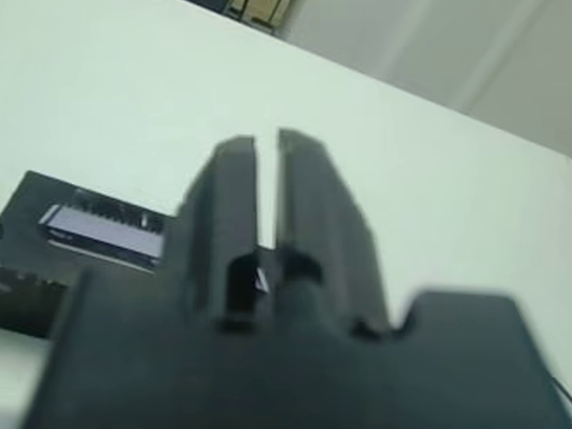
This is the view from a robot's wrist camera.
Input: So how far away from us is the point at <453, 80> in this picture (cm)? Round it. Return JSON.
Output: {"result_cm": 303}
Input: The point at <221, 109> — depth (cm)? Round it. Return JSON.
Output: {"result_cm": 39}
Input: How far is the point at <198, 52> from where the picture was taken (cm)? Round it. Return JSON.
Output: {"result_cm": 48}
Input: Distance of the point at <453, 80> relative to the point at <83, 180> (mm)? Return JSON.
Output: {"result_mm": 3099}
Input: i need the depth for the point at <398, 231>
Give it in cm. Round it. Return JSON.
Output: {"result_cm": 36}
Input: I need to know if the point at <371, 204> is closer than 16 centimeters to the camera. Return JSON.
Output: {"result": false}
